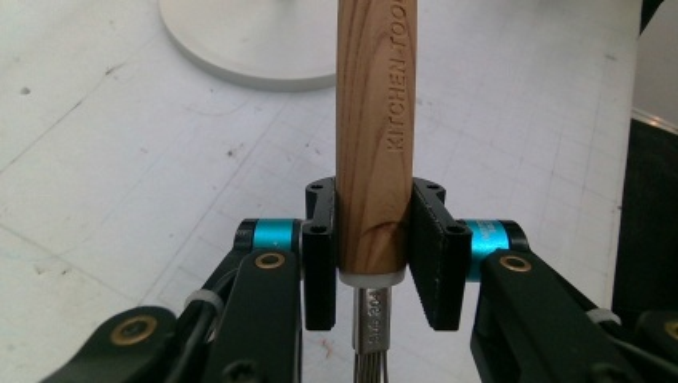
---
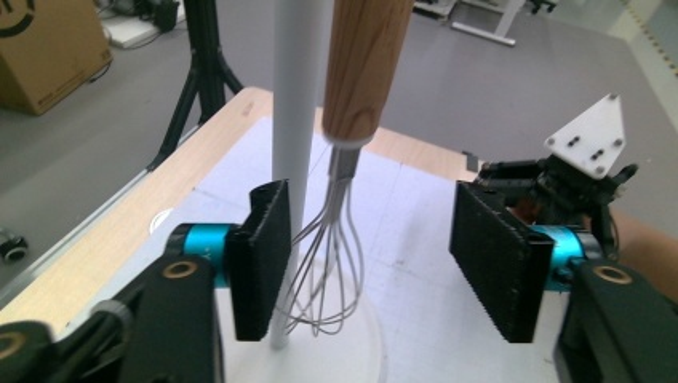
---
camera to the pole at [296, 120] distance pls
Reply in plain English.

Looking through the camera, the pole at [296, 120] is about 155 millimeters away.

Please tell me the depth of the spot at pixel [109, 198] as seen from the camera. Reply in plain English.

Seen from the camera, the spot at pixel [109, 198] lies at a depth of 1169 millimeters.

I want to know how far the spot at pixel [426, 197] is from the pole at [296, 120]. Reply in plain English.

As the crow flies, the spot at pixel [426, 197] to the pole at [296, 120] is 403 millimeters.

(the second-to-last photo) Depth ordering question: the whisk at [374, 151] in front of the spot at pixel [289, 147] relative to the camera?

Yes.

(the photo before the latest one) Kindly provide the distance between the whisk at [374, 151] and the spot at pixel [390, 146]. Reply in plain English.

The whisk at [374, 151] and the spot at pixel [390, 146] are 4 millimeters apart.

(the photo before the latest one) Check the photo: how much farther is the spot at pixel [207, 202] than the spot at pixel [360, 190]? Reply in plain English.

Compared with the spot at pixel [360, 190], the spot at pixel [207, 202] is farther from the lens by 137 millimeters.

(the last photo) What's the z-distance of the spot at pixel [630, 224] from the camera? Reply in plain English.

The range from the camera to the spot at pixel [630, 224] is 366 millimeters.

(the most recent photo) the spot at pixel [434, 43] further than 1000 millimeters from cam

Yes.

